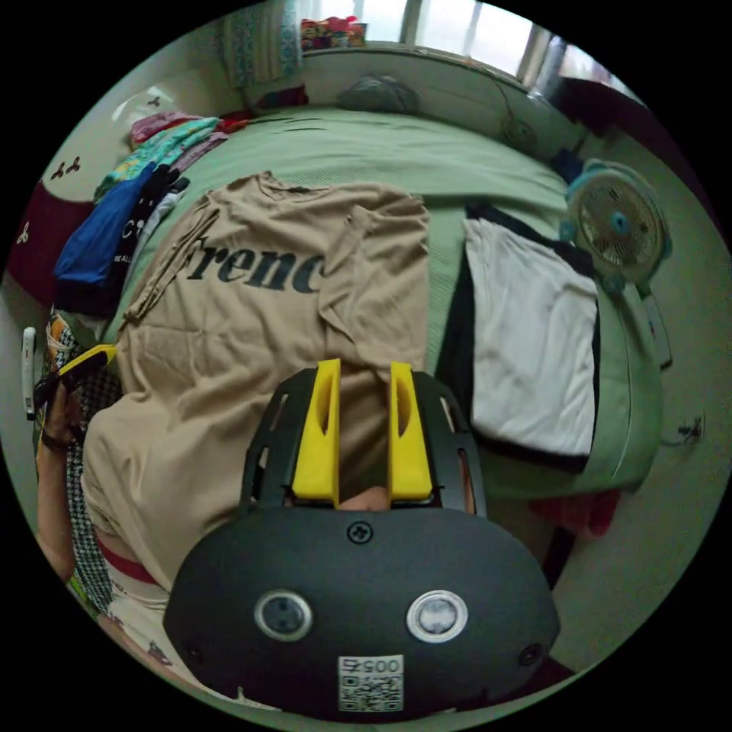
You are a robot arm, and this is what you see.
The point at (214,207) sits 29.6 cm from the camera.
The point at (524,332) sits 22.2 cm from the camera.
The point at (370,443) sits 22.9 cm from the camera.
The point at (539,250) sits 25.9 cm from the camera.
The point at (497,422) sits 19.1 cm from the camera.
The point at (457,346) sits 22.2 cm from the camera.
